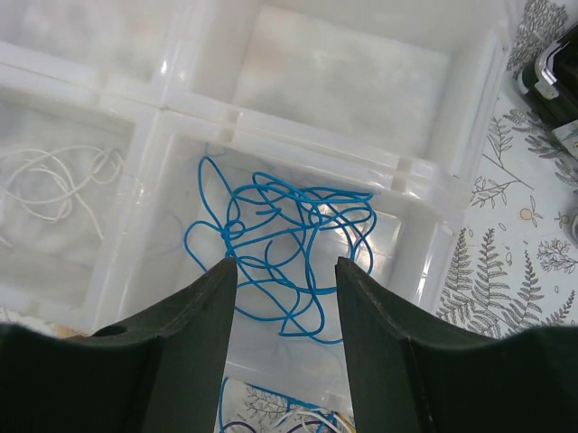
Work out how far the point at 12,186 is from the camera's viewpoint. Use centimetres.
I'd say 25.8 centimetres.

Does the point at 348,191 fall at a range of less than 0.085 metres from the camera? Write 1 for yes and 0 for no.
0

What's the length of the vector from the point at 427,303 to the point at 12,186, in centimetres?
Approximately 29.9 centimetres.

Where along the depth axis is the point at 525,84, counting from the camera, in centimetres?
Roughly 23.4 centimetres.

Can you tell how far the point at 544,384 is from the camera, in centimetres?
It's roughly 3.3 centimetres from the lens.

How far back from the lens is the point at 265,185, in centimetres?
About 24.4 centimetres.

